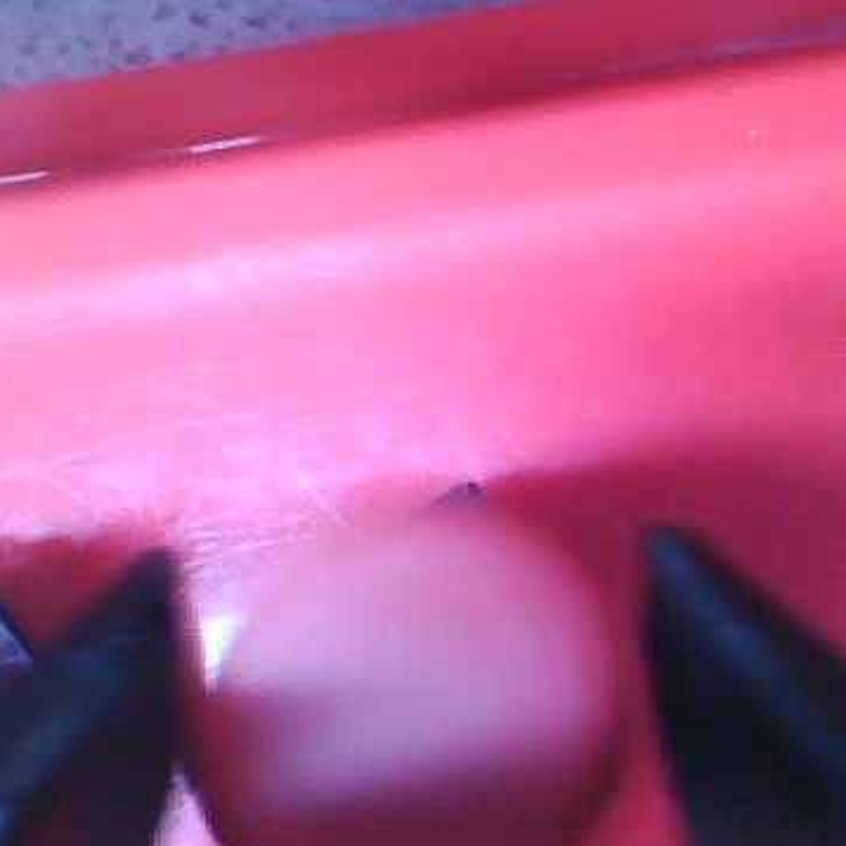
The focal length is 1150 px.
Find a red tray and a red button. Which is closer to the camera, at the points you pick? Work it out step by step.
Red tray: pixel (601, 294), depth ≈ 17.4 cm
Red button: pixel (407, 700), depth ≈ 9.2 cm
Comparison: 9.2 < 17.4
Answer: red button
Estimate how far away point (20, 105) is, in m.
0.163
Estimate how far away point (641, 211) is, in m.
0.175
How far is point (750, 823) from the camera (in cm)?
8.0
